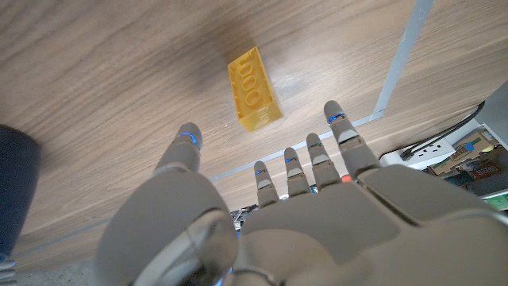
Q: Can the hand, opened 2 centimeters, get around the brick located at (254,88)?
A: No.
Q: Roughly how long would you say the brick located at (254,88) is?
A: Approximately 6.6 centimeters.
